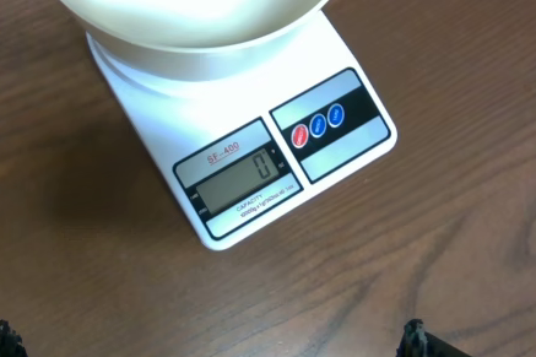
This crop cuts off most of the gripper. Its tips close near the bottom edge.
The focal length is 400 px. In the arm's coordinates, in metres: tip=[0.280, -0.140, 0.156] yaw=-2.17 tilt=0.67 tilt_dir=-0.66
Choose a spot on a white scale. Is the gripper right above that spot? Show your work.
White scale: at (256, 136)
Where the gripper would land: (199, 318)
Error right in the picture ≈ 0.034 m
Error up in the picture ≈ 0.114 m
Picture right, in the arm's axes = (cos(yaw), sin(yaw)) = (cos(-2.17), sin(-2.17)) = (-0.564, -0.826)
Picture up, in the arm's axes = (-sin(yaw), cos(yaw)) = (0.826, -0.564)
Move = error right × picture right + error up × picture up = 0.034 × (-0.564, -0.826) + 0.114 × (0.826, -0.564) = (0.075, -0.092) m
New position = tip + move = (0.280, -0.140) + (0.075, -0.092) = (0.355, -0.232) m
Length of the move = √(0.075² + (-0.092)²) = 0.119 m
Lined up (within 0.02 m)? 0.119 ≥ 0.02, so no
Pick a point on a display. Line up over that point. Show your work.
Display: at (252, 173)
Where the gripper would land: (199, 318)
Error right in the picture ≈ 0.031 m
Error up in the picture ≈ 0.090 m
Picture right, in the arm's axes = (cos(yaw), sin(yaw)) = (cos(-2.17), sin(-2.17)) = (-0.564, -0.826)
Picture up, in the arm's axes = (-sin(yaw), cos(yaw)) = (0.826, -0.564)
Move = error right × picture right + error up × picture up = 0.031 × (-0.564, -0.826) + 0.090 × (0.826, -0.564) = (0.057, -0.076) m
New position = tip + move = (0.280, -0.140) + (0.057, -0.076) = (0.337, -0.216) m
Length of the move = √(0.057² + (-0.076)²) = 0.095 m
Lined up to begin with (within 0.02 m)? 0.095 ≥ 0.02, so no
